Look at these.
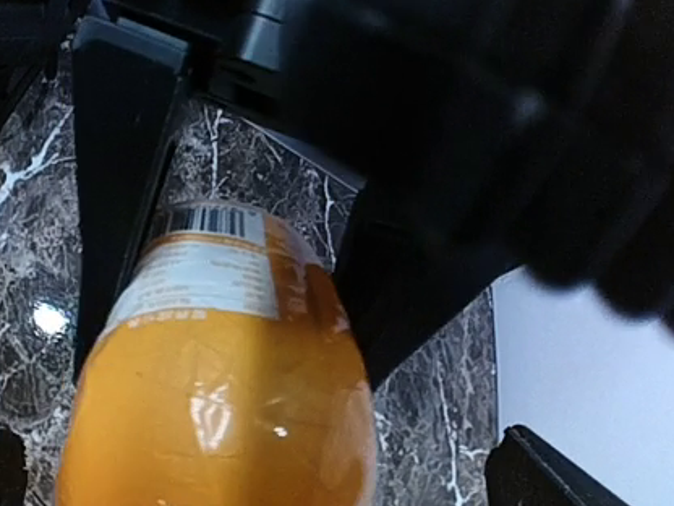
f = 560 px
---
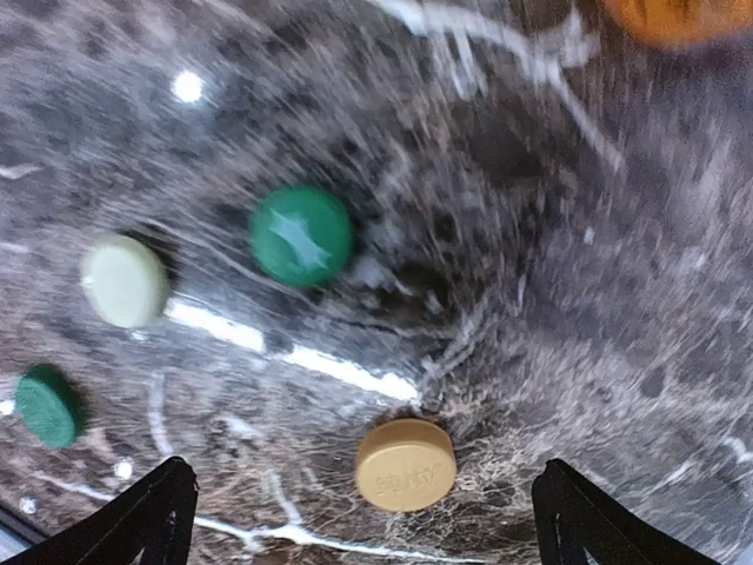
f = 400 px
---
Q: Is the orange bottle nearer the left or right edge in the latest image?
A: Right
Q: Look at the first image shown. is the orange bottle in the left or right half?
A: Left
